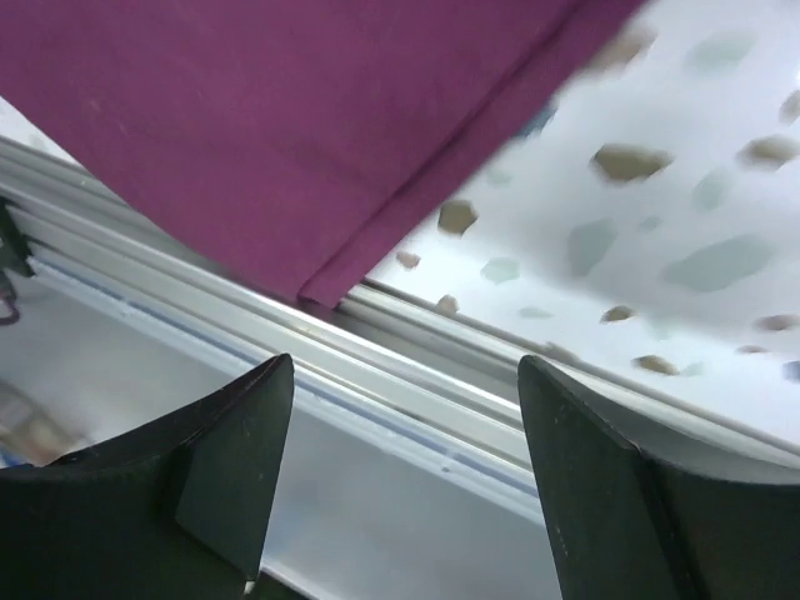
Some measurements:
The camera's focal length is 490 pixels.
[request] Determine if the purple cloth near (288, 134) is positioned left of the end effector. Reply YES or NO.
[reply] YES
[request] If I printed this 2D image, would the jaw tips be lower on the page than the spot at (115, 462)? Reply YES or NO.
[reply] NO
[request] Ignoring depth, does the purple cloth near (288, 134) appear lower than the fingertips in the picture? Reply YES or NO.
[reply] NO
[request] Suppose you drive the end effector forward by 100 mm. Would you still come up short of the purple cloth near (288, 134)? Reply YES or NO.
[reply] NO
